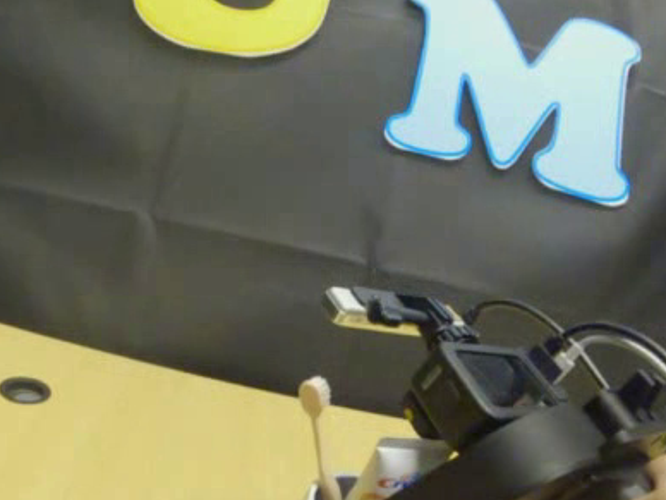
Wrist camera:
Please estimate how far the spot at pixel (110, 382) lies from the spot at pixel (150, 69). Use centimetres.
57.2

Please estimate how far the spot at pixel (96, 88) lies from the spot at pixel (127, 195). Use centimetres.
21.7

Please estimate how far the spot at pixel (2, 287) lies from the spot at pixel (464, 85). Use centimetres.
89.9

Quick one: depth of the spot at pixel (230, 95)? Use centimetres.
85.3

The spot at pixel (96, 88) is how far from the camera? Use centimetres.
82.4

